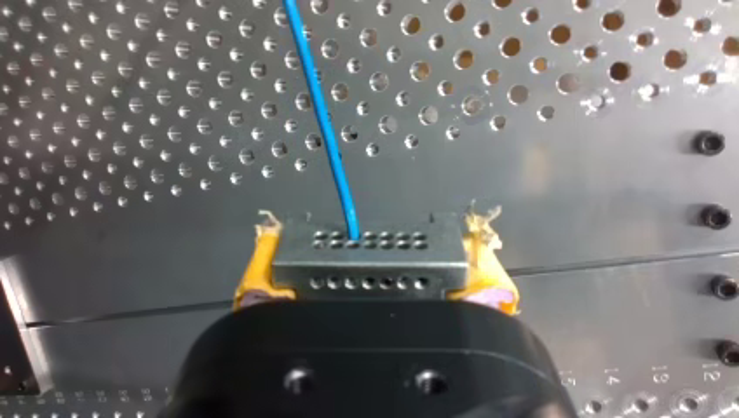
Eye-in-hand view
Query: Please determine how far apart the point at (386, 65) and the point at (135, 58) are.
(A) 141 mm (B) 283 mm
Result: A
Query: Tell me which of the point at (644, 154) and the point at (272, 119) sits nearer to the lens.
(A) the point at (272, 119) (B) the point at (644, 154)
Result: B
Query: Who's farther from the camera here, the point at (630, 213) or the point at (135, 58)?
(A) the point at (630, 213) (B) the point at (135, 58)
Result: B
